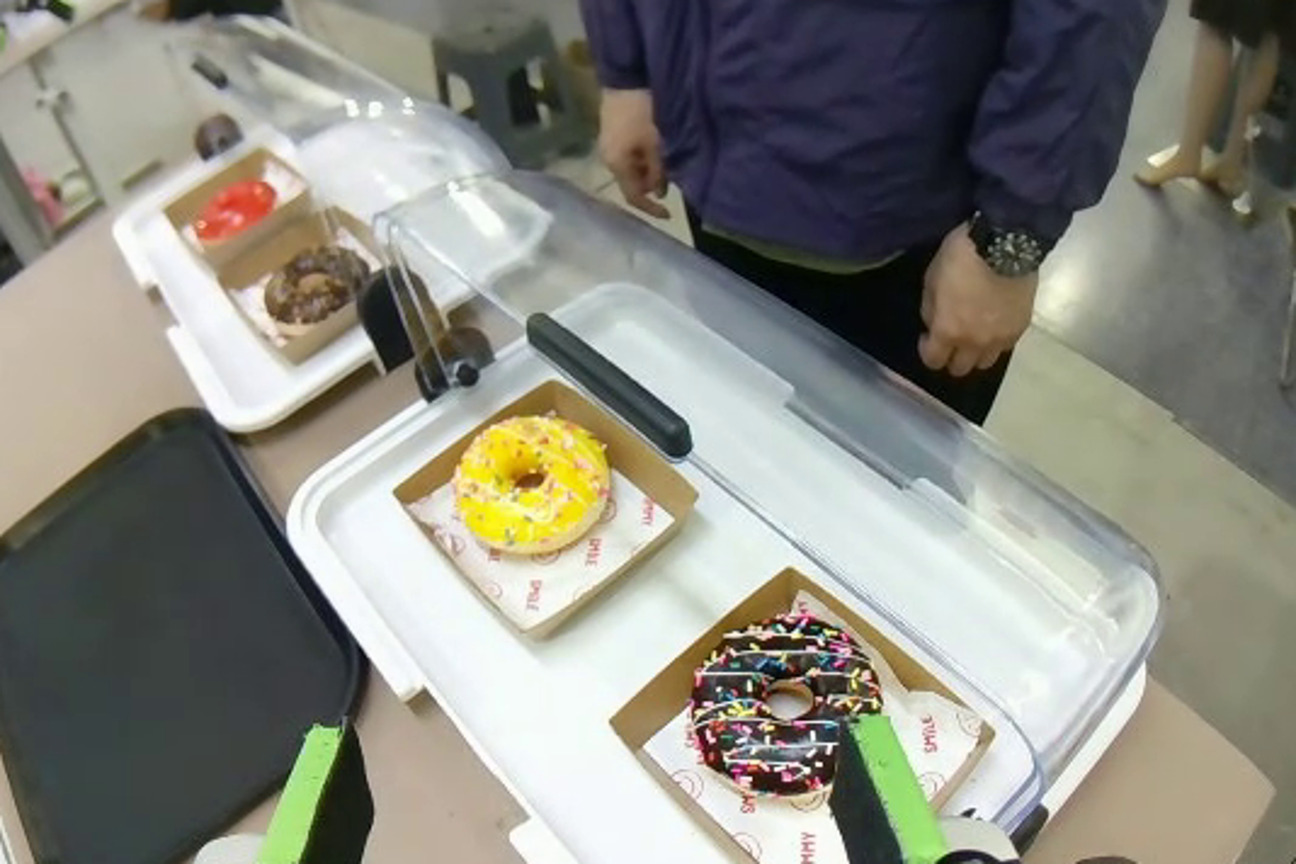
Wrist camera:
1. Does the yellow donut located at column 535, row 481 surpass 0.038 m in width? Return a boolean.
true
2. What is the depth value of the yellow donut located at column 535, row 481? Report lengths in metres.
0.526
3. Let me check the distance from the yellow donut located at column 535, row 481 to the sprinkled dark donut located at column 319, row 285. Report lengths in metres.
0.299
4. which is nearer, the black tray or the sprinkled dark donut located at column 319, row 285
black tray
